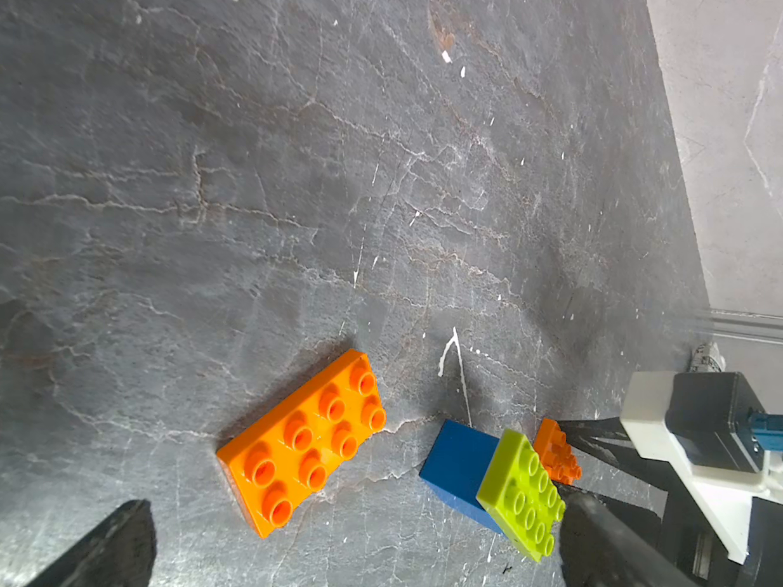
> For the quickest grab of the lime brick at (521, 492), should the gripper parked at the right or left edge of the picture be used?
Right
> If the orange oblong brick at (302, 444) started tipping sideways toward the blue brick at (457, 466), which side of the orange oblong brick at (302, 444), right or left as the camera sees it, would need a brace?
Right
> Suppose a hand passes sideways just in front of the lens, blocking the blue brick at (457, 466) later than the orange oblong brick at (302, 444). From which side, right or left, did it enter?
Left
> To spot the lime brick at (521, 492) near the end of an edge-to-edge sweep of the photo, should the sweep begin at the left or right edge?
Left
